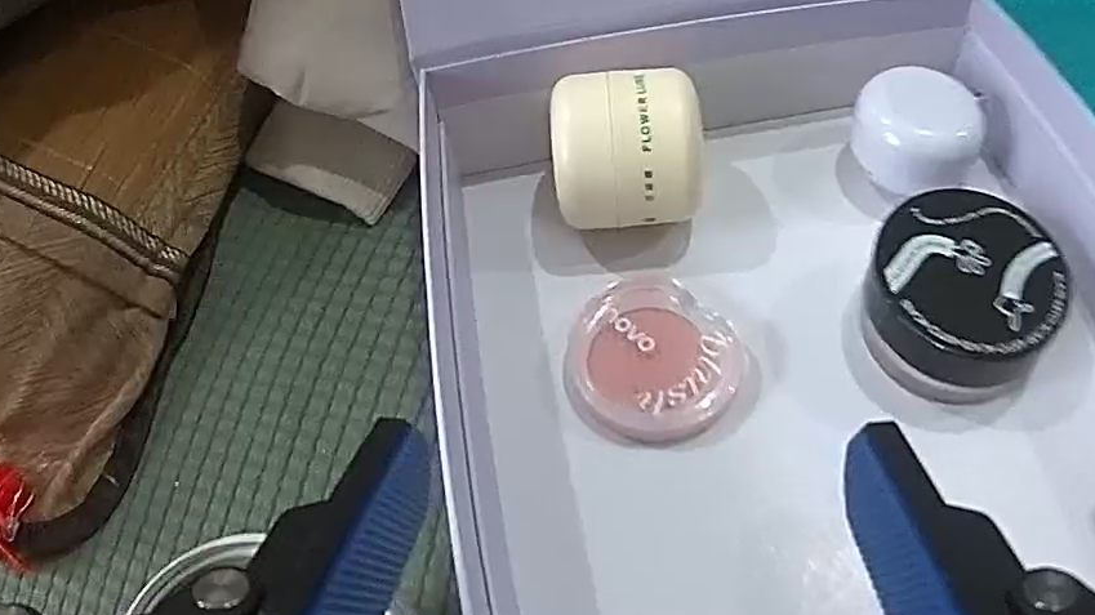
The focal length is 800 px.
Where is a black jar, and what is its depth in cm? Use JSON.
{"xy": [969, 295], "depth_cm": 21.8}
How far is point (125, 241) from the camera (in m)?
0.236
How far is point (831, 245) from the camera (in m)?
0.271
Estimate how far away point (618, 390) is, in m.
0.228
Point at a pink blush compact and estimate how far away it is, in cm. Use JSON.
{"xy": [666, 373], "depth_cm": 23.0}
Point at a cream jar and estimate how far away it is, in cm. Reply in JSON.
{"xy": [627, 154], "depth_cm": 24.1}
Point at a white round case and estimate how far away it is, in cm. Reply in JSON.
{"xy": [917, 141], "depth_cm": 25.9}
